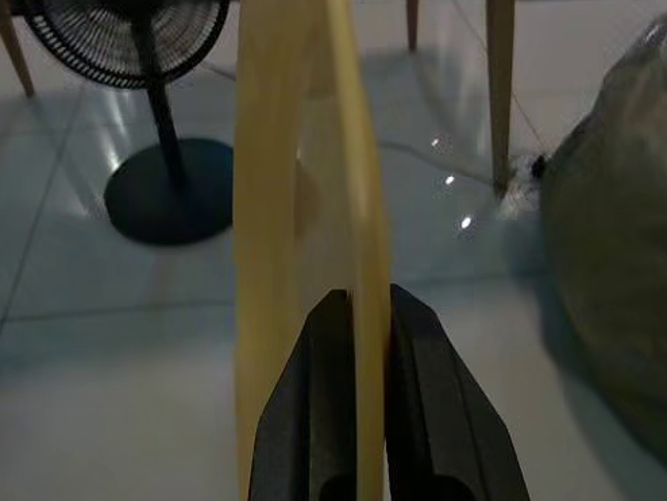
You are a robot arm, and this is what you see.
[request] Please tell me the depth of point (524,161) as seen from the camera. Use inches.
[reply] About 43.7 inches.
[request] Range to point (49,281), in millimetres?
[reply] Estimated at 957 millimetres.
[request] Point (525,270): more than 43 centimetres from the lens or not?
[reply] yep
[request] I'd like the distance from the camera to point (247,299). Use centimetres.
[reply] It's 22.5 centimetres away.
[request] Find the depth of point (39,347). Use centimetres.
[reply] The camera is 86.6 centimetres from point (39,347).
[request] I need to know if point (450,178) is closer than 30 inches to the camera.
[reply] nope
